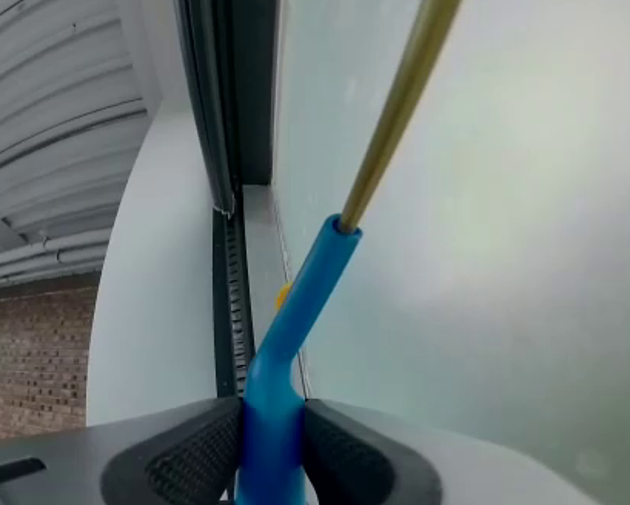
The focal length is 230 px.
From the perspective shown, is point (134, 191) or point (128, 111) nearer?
point (134, 191)

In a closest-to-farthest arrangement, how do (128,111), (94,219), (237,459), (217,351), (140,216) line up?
(237,459) < (217,351) < (140,216) < (128,111) < (94,219)

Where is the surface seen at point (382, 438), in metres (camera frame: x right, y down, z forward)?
(0.023, 0.057, 0.059)

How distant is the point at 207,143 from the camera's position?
0.929 feet

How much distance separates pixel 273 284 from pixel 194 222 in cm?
24.8

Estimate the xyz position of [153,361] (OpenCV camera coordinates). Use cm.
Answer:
(-24.9, 16.3, 28.1)

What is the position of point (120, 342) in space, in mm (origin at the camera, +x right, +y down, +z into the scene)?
(-317, 140, 284)

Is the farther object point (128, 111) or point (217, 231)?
point (128, 111)

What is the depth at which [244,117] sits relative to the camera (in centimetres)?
29.9

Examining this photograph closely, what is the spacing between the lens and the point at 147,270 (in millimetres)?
362

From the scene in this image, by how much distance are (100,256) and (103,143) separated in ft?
2.437

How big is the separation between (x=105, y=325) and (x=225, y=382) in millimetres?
253

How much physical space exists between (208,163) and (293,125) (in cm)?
14.1

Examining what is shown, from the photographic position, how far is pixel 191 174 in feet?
1.683

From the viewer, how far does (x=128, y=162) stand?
1.165 m

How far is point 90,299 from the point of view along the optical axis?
1.228 metres

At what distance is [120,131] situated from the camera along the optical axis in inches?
39.68

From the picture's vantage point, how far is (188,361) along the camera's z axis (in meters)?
0.294

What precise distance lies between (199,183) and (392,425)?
565 millimetres

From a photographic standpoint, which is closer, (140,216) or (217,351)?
(217,351)

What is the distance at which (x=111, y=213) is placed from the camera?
1392 millimetres

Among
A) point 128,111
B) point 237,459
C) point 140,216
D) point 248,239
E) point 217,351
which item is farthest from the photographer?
point 128,111

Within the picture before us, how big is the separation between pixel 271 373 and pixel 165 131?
0.808 metres
